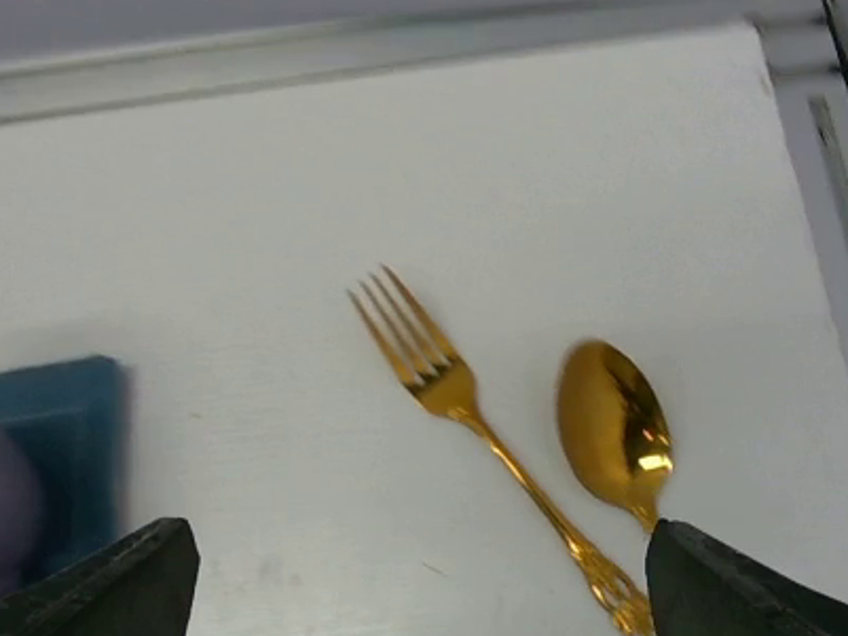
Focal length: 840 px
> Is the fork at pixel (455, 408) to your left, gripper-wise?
no
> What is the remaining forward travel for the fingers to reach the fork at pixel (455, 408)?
About 15.5 cm.
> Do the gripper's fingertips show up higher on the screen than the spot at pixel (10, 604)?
Yes.
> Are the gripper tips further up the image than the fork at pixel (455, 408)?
No.
